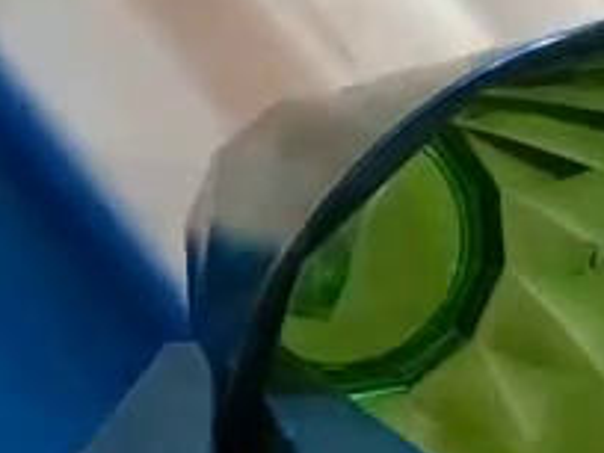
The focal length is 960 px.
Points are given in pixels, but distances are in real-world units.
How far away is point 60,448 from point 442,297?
19.2 centimetres

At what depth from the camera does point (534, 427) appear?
0.151 metres

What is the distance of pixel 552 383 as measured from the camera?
0.151 m

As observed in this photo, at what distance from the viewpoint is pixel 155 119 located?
0.321 metres

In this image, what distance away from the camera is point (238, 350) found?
95 mm

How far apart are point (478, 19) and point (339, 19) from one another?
0.050 metres

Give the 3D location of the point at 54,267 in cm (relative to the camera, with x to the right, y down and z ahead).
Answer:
(-8.2, 1.4, 30.9)

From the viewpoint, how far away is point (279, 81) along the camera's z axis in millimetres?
333

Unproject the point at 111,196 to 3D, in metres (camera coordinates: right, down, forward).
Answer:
(-0.064, -0.010, 0.316)

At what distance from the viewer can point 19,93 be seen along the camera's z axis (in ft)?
0.956

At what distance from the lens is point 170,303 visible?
0.990ft

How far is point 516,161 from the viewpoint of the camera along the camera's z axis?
0.488 ft

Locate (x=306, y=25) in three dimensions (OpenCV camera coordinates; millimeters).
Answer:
(0, -69, 336)

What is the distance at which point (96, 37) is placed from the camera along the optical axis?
1.041ft
